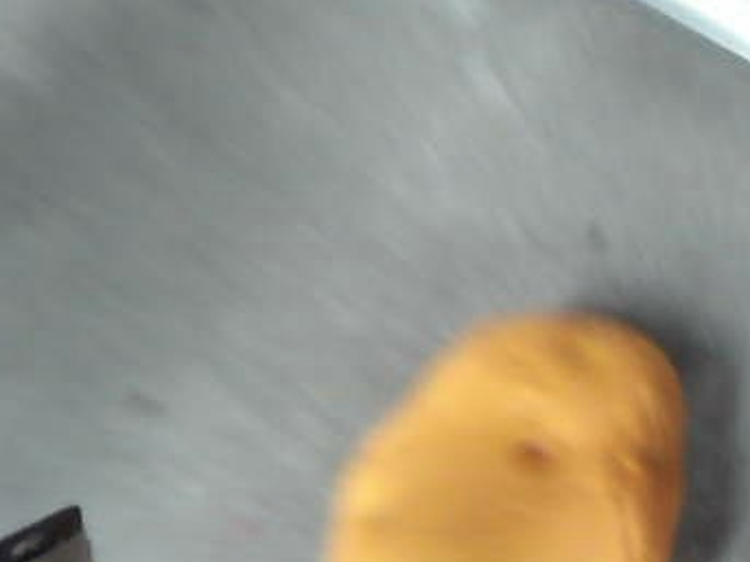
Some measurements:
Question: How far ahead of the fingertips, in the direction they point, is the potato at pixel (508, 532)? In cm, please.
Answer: 4 centimeters

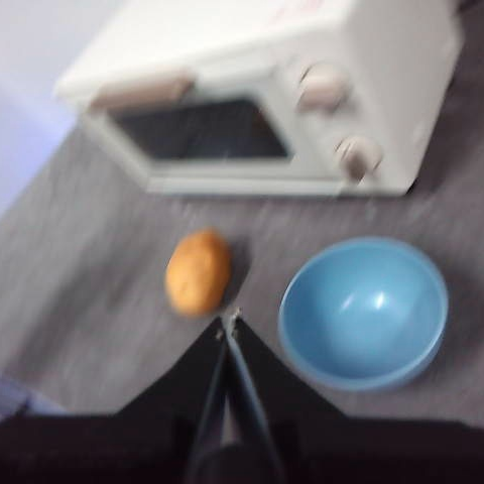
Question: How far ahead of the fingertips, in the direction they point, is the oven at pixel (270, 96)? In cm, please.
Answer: 28 centimeters

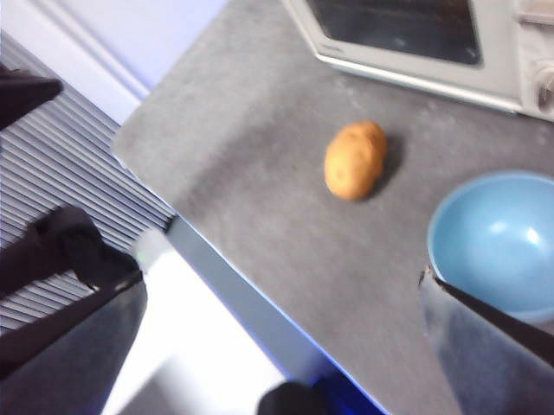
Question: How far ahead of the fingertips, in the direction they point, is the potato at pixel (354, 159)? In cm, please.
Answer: 30 centimeters

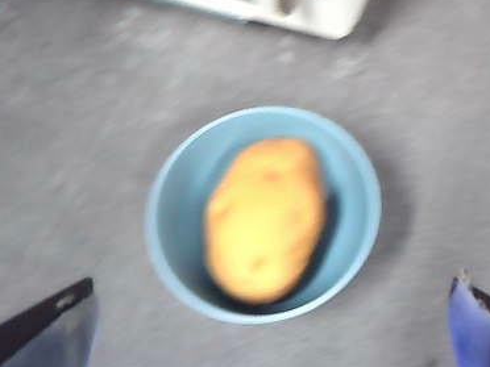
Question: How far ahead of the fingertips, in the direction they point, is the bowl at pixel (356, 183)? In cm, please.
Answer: 19 centimeters

